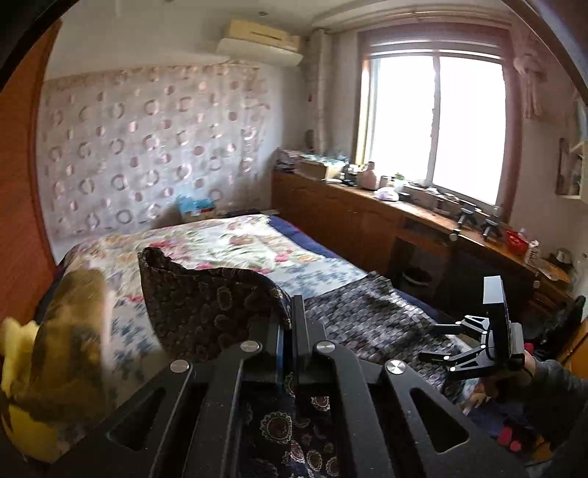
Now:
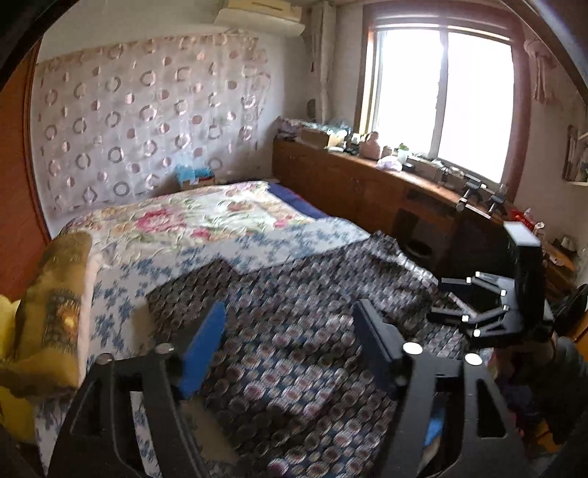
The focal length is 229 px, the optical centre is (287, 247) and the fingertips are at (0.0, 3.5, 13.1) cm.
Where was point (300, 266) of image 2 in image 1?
[302, 307]
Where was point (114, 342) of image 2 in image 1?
[136, 375]
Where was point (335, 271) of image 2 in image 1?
[333, 312]
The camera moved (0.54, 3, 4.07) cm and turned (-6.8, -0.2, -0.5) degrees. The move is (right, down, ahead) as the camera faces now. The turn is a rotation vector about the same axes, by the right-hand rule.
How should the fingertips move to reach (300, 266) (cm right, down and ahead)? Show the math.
Same point in image 1: (302, 307)
Lens distortion: too large to triangulate
Estimated depth ≈ 35.5 cm
Right of the camera = (x - centre x) · depth / focal length = (300 - 287) · 35.5 / 229 = 2.0 cm
Down from the camera = (y - centre y) · depth / focal length = (266 - 247) · 35.5 / 229 = 2.9 cm
Offset = (right, down, depth) - fingertips = (2.0, 2.9, 35.5) - (0.0, 3.5, 13.1) = (2.0, -0.6, 22.4) cm
Between the fingers? no
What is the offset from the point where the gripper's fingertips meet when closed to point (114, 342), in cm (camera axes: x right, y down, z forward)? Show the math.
Same point in image 1: (136, 375)
Lens distortion: too large to triangulate
Estimated depth ≈ 20.1 cm
Right of the camera ≈ -21.3 cm
Down from the camera ≈ 11.7 cm
Offset = (right, down, depth) - fingertips = (-21.3, 11.7, 20.1) - (0.0, 3.5, 13.1) = (-21.3, 8.2, 7.0) cm
Between the fingers? no
